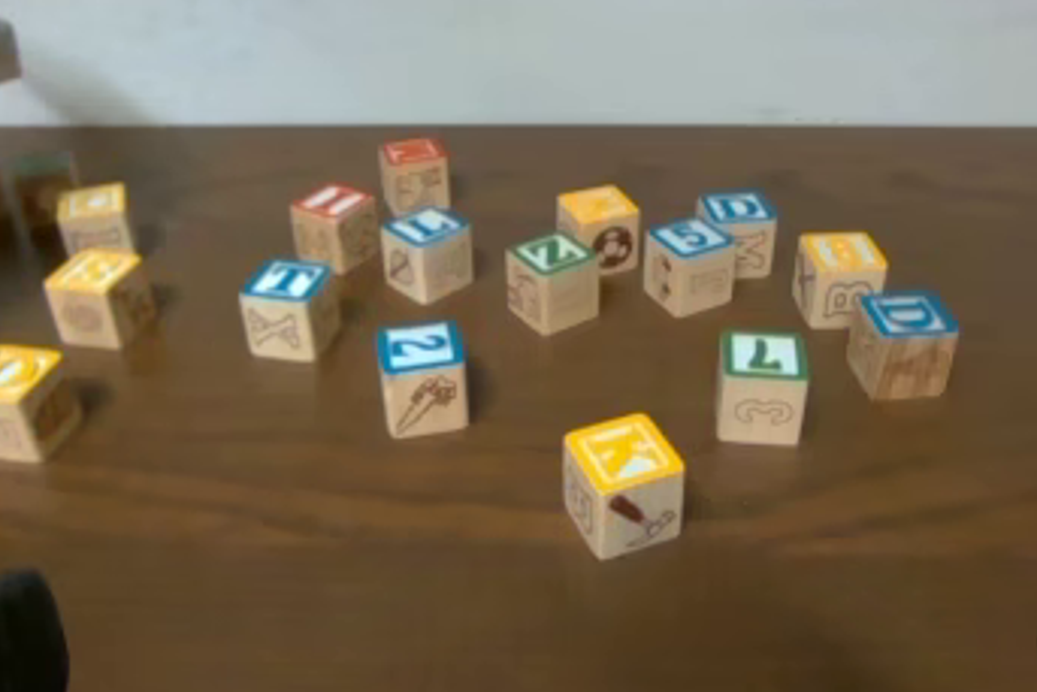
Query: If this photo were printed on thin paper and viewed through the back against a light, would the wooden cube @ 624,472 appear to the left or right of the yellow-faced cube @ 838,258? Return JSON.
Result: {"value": "right"}
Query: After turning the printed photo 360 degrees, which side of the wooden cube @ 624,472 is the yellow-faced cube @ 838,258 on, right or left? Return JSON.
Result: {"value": "right"}
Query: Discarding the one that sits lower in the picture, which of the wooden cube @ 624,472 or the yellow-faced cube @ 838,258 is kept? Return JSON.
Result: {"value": "the yellow-faced cube"}
